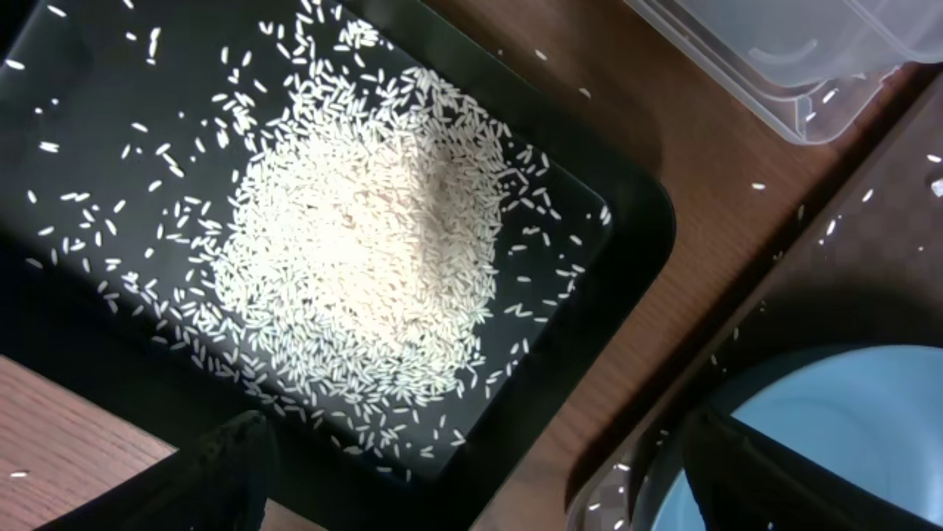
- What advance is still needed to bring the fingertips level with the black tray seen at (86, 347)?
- Estimated 0.088 meters.
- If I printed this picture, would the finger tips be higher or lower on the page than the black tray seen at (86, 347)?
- In the picture, the finger tips appear lower than the black tray seen at (86, 347).
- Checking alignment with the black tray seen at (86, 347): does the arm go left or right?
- Looks like left.
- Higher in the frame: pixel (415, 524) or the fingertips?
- In the frame, the fingertips appear higher than pixel (415, 524).
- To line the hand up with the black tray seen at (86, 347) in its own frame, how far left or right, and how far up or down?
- The gripper should go 0.158 meters to the left and 0.042 meters down.
